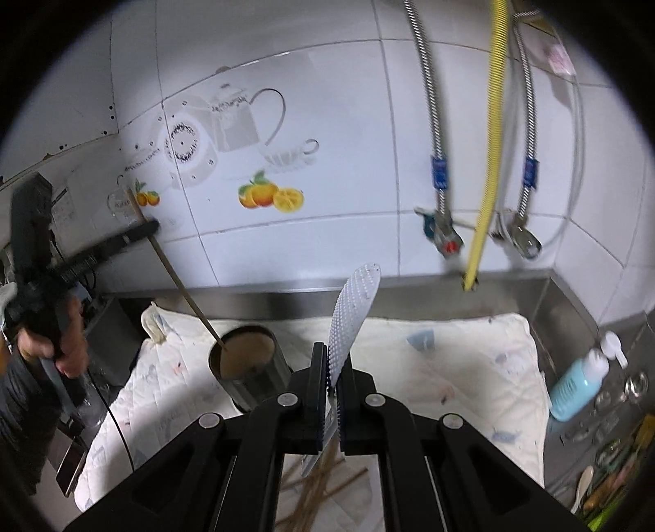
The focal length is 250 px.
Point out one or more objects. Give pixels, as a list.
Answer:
- cup (250, 368)

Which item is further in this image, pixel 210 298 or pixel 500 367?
pixel 210 298

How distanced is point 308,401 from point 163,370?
535mm

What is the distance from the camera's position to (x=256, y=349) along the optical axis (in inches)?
13.52

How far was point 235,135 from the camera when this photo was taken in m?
0.307

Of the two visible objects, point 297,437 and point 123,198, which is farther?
point 123,198

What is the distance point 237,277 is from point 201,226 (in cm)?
11.6

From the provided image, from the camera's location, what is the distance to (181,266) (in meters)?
0.443

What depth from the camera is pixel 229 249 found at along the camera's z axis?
411 millimetres

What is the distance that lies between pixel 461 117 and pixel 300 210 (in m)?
0.279

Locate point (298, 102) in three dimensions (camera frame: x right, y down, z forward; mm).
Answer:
(-40, -237, 278)

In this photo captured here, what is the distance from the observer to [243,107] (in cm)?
28.4

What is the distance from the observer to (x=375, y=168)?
1.049 ft

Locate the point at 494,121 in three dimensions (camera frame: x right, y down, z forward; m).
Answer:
(0.201, -0.188, 0.208)

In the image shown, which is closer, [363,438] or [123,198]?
[363,438]

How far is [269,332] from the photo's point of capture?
0.339 metres

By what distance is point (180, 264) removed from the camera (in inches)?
17.31

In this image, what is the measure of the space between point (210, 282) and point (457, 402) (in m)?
0.485
